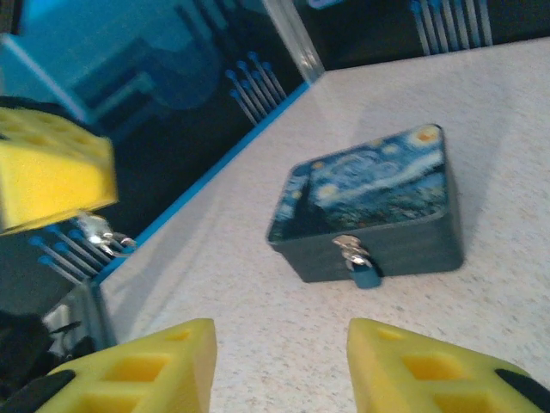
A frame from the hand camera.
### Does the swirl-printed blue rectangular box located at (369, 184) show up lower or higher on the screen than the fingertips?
higher

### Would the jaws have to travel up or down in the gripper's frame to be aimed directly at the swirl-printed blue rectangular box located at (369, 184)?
down

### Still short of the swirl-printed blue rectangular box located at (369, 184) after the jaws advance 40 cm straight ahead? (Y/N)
N

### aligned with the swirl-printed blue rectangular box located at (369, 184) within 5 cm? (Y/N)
N

